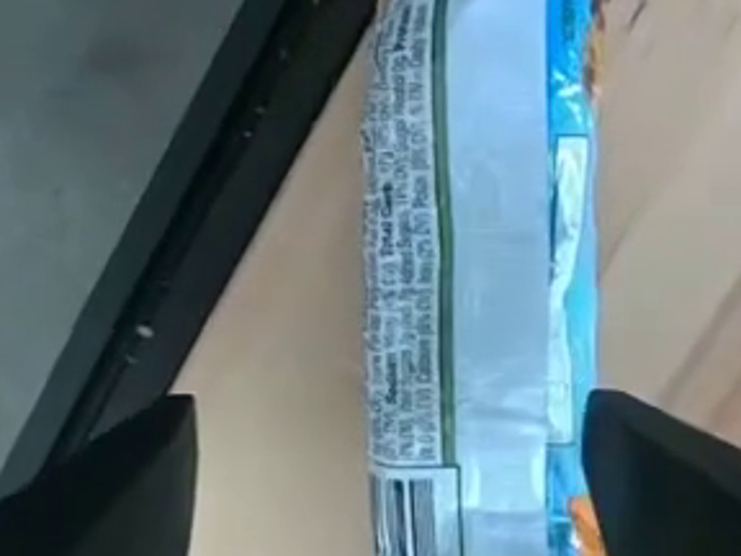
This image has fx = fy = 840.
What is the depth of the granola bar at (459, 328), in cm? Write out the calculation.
True span ≈ 3.3 cm
Edge pixels: (367, 328), (599, 330)
Apparent span = sqrt((599 - 367)^2 + (330 - 328)^2) = 232 px
Depth = focal length * true span / apparent span = 840 * 3.3 / 232 = 11.9 cm
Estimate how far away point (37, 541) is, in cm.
6.7
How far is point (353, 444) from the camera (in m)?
0.14
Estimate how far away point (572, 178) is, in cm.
11.4
